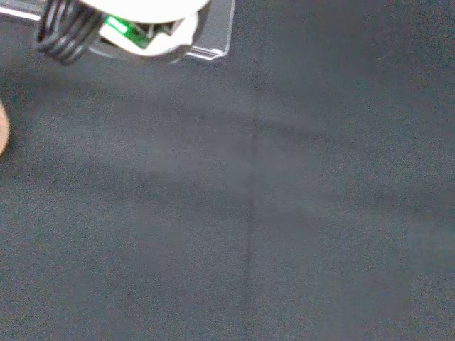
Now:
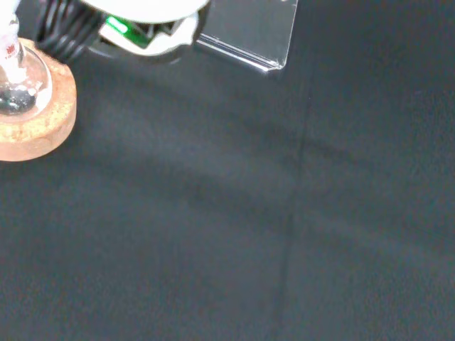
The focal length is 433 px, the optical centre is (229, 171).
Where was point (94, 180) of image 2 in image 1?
[31, 192]
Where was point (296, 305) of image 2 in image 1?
[263, 293]
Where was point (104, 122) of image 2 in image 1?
[39, 133]
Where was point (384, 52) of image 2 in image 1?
[336, 24]
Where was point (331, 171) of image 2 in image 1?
[290, 150]
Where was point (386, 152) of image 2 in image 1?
[348, 123]
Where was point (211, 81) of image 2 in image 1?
[151, 78]
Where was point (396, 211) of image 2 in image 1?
[365, 182]
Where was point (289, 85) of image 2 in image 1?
[236, 71]
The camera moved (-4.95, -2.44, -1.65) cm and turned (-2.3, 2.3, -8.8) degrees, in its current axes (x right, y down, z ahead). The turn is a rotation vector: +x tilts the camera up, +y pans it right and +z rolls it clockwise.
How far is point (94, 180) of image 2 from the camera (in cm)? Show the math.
Same point in image 1: (31, 192)
Lens distortion: small
Corrected for the turn = (31, 192) rotated by (2.3, -2.3, 8.8) degrees = (10, 142)
Shift in x = 10 − 94 = -84 px
Pixels from centre = 10 − 229 = -219 px
Depth = (focal length × move right − pixels from centre × move ahead) / shift = (433 × (-4.95) − (-219) × (-1.65)) / (-84) = (-2143.35 − 361.35) / (-84) = -2504.7 / (-84) = 29.8 cm
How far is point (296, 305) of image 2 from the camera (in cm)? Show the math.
Same point in image 1: (263, 293)
Lens distortion: small
Corrected for the turn = (263, 293) rotated by (2.3, -2.3, 8.8) degrees = (228, 277)
Shift in x = 228 − 296 = -68 px
Pixels from centre = 228 − 229 = -1 px
Depth = (focal length × move right − pixels from centre × move ahead) / shift = (433 × (-4.95) − (-1) × (-1.65)) / (-68) = (-2143.35 − 1.65) / (-68) = -2145 / (-68) = 31.5 cm
